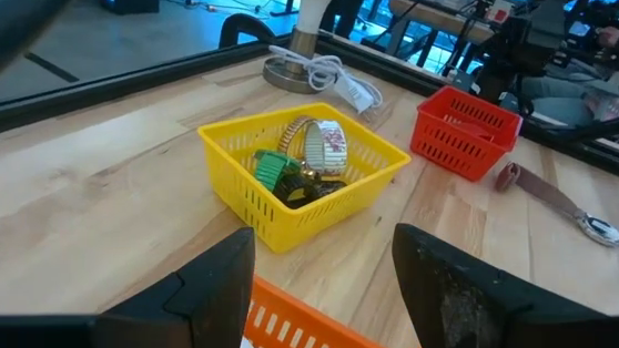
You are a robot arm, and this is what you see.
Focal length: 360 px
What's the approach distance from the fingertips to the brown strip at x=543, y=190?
30.7 cm
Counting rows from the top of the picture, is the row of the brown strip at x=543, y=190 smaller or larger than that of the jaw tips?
smaller
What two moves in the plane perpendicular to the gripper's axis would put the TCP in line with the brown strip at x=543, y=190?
28.9 cm right, then 10.4 cm down
